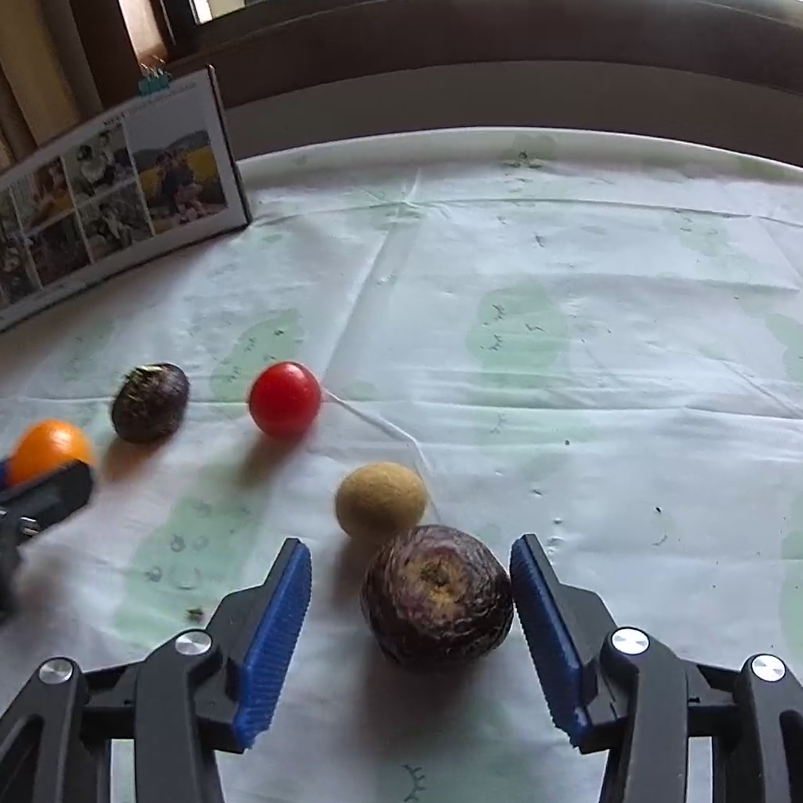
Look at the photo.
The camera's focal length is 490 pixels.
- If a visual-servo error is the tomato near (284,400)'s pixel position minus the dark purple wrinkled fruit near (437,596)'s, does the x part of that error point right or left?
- left
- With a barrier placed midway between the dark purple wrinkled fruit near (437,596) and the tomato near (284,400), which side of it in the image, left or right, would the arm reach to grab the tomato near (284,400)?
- left
